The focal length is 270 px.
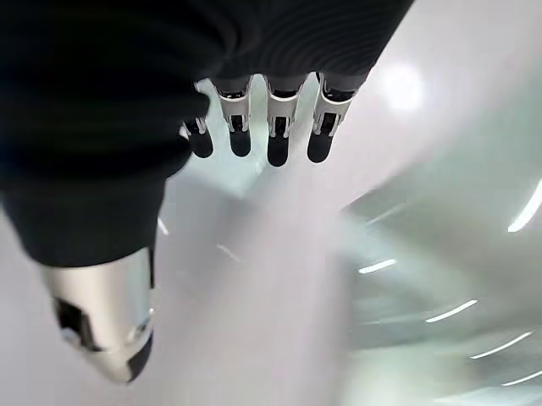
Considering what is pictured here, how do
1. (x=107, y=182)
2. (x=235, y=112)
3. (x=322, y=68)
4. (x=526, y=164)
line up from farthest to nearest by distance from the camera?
(x=526, y=164) > (x=235, y=112) > (x=322, y=68) > (x=107, y=182)

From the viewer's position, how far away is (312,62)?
81 mm

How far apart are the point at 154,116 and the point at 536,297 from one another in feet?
1.327

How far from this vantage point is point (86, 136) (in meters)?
0.053

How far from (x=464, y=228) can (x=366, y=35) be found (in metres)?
0.301

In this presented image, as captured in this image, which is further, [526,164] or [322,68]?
[526,164]

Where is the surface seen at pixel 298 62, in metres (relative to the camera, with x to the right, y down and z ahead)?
(0.012, -0.047, 0.081)

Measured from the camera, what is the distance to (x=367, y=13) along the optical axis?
64mm

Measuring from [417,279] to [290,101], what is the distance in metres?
0.263

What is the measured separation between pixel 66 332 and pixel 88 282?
0.075ft

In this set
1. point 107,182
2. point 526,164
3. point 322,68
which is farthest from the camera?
point 526,164

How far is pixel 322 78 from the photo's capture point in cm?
11.0

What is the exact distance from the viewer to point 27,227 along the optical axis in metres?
0.064

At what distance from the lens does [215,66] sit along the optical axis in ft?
0.235

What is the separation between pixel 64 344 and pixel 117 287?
29.3 cm

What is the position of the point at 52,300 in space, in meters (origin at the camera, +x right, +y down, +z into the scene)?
(-0.058, 0.024, 0.076)

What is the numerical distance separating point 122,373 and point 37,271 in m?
0.256

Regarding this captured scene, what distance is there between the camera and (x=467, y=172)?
287 millimetres

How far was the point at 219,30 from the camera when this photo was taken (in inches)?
2.42

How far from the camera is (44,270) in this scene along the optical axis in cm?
7.3

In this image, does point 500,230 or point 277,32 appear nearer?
point 277,32

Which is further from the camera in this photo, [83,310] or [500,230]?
[500,230]

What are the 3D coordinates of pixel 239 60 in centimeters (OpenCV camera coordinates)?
(-0.6, -4.7, 8.0)
